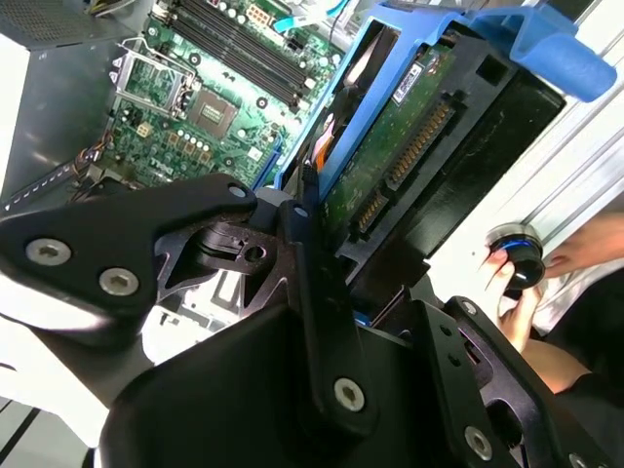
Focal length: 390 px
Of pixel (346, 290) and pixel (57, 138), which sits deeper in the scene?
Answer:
Pixel (57, 138)
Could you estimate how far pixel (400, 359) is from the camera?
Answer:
Approximately 0.091 metres
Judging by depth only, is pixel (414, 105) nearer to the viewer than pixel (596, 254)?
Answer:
Yes
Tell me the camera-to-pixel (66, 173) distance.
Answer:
Approximately 0.387 metres
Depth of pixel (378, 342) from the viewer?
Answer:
Approximately 0.092 metres
